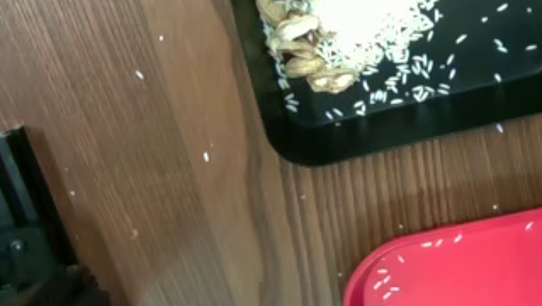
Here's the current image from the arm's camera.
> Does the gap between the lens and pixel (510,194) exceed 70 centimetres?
no
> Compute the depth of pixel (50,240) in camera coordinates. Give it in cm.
Pixel (50,240) sits about 34.1 centimetres away.
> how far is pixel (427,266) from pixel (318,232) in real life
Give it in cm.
About 7.6 centimetres.
